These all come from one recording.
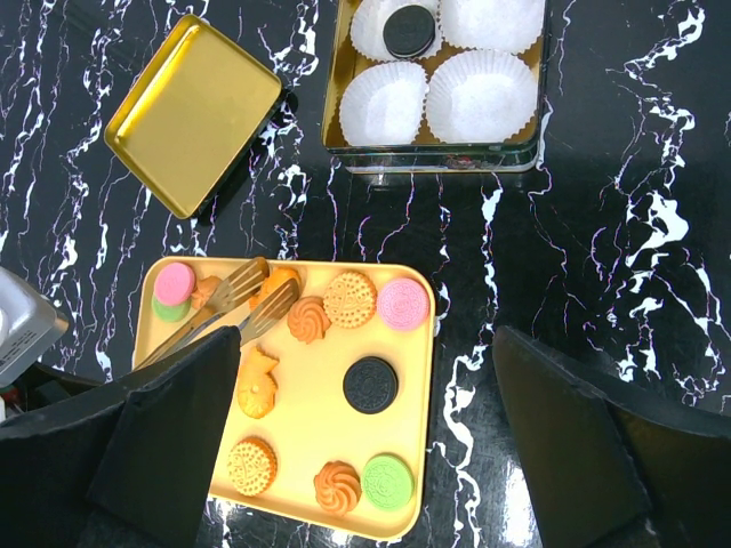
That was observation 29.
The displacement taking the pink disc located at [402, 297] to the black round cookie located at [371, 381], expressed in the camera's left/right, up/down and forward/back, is 0.025 meters left, 0.069 meters down and 0.003 meters back.
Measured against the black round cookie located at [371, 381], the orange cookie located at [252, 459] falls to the left in the image.
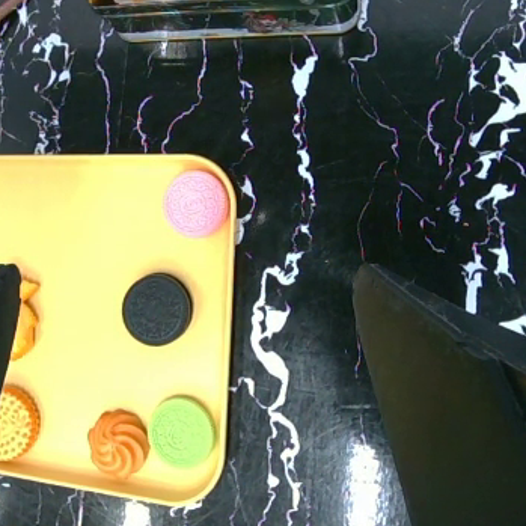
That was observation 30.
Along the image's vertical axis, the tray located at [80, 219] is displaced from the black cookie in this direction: up.
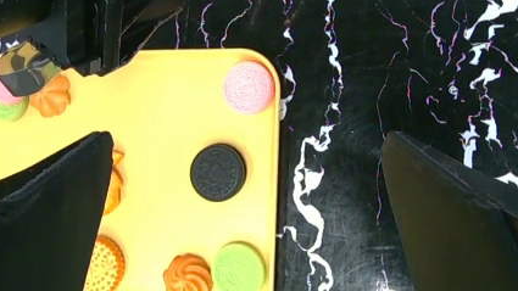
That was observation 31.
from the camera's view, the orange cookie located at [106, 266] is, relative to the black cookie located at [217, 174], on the left.
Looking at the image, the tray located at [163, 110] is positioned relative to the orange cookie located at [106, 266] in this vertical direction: up.
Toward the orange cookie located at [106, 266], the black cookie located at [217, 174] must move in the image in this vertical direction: down.
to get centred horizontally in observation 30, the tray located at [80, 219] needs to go right.
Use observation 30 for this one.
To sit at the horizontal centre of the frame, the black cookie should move right.
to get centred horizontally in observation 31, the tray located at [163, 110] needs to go right.
